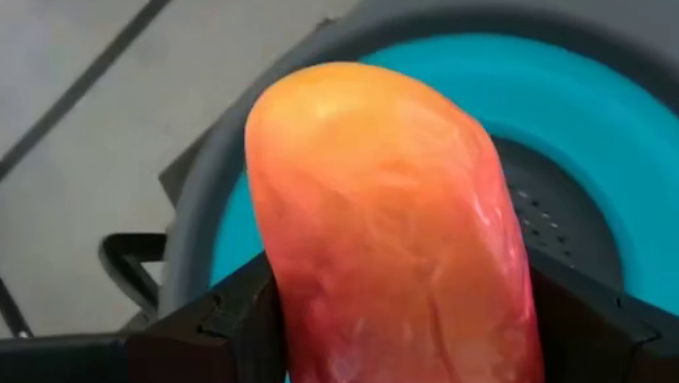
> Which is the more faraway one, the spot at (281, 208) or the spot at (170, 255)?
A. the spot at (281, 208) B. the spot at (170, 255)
B
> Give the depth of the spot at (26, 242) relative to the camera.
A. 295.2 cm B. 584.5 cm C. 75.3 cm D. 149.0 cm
D
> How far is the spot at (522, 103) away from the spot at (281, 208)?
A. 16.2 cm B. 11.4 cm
B
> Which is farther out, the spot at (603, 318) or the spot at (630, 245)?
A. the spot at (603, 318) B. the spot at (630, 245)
B
